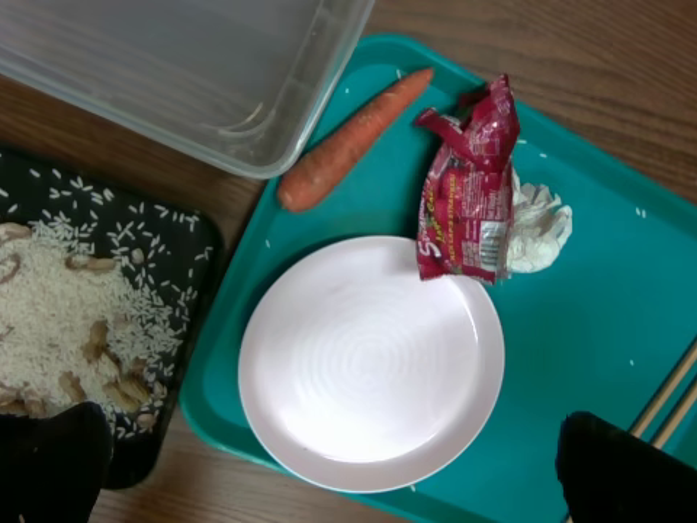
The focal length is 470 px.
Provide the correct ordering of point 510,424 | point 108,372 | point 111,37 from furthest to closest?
point 510,424 > point 108,372 > point 111,37

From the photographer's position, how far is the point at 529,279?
359 millimetres

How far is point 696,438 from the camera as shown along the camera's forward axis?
1.296 ft

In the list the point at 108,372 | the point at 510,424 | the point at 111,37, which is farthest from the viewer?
the point at 510,424

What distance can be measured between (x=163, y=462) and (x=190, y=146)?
224 mm

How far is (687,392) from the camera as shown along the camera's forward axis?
39.6cm

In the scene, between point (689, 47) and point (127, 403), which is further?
point (689, 47)

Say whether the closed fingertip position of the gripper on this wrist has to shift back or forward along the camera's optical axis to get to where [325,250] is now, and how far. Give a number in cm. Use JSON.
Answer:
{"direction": "forward", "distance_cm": 21.2}

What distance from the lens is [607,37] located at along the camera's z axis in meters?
0.343

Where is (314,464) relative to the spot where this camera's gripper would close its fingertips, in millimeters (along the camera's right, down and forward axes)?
(-21, 111, 241)

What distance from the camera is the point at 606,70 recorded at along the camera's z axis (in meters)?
0.347

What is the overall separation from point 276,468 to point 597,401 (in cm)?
26.1

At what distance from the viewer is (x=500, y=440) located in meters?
0.377

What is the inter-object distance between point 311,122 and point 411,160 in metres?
0.078

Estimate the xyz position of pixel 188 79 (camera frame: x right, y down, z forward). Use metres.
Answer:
(-0.103, -0.117, 0.299)

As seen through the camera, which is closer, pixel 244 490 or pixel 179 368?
pixel 179 368

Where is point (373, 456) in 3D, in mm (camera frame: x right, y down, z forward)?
(19, 146, 351)

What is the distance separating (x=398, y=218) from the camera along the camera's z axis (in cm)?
33.5

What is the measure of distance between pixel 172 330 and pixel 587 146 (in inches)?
12.44

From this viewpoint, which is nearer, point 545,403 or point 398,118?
point 398,118

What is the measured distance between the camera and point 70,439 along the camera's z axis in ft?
0.264

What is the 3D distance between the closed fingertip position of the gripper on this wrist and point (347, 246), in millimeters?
220

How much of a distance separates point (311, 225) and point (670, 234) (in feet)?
0.927

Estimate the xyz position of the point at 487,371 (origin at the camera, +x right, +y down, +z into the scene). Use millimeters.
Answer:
(101, 80, 346)

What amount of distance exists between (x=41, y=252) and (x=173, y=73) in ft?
0.467

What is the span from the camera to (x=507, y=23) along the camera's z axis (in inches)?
12.97

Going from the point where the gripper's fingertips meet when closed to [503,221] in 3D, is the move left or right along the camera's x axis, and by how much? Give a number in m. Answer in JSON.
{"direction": "right", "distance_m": 0.105}
